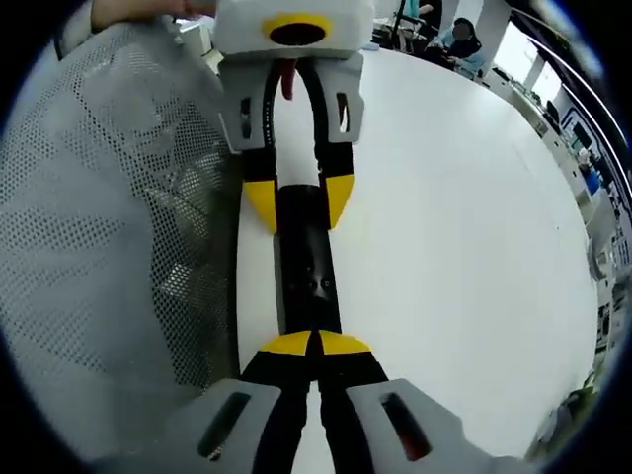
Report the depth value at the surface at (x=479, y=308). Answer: 0.153 metres
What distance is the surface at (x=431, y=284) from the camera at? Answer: 0.163 metres
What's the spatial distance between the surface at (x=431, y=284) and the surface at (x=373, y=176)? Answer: 0.123 metres
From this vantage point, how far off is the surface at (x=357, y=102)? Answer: 0.116 metres
